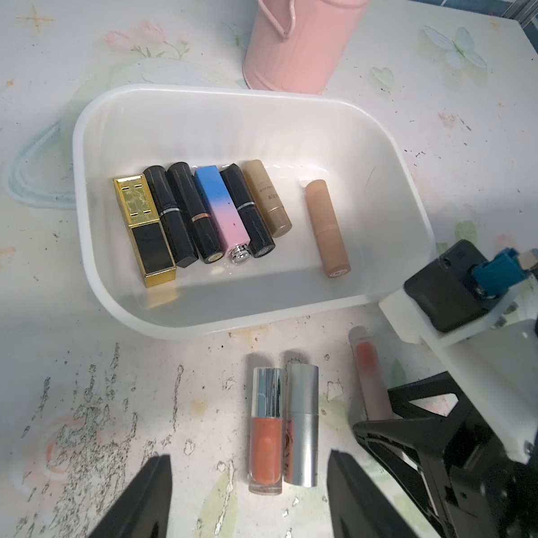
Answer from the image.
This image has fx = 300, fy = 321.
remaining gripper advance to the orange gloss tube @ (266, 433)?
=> The orange gloss tube @ (266, 433) is 3.1 in ahead.
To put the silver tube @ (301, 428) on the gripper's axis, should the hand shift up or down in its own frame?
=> In the end effector's frame, the vertical direction toward the silver tube @ (301, 428) is down.
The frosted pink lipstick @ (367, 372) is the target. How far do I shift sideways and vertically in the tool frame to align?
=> To line the gripper up with the frosted pink lipstick @ (367, 372) in its own frame, it should move 3.8 in to the right and 3.1 in down.
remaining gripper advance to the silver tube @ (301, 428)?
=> The silver tube @ (301, 428) is 3.3 in ahead.
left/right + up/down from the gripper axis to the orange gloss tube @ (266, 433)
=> To line the gripper up with the orange gloss tube @ (266, 433) in its own frame, it should move 0.5 in to the right and 3.4 in down.
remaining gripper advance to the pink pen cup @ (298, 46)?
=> The pink pen cup @ (298, 46) is 10.3 in ahead.
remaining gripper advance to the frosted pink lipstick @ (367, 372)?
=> The frosted pink lipstick @ (367, 372) is 5.0 in ahead.
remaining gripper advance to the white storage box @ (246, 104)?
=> The white storage box @ (246, 104) is 8.3 in ahead.
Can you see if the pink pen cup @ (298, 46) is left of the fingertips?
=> no
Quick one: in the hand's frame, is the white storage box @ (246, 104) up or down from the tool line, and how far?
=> The gripper's vertical error to the white storage box @ (246, 104), expressed in its own frame, is 4.0 in up.
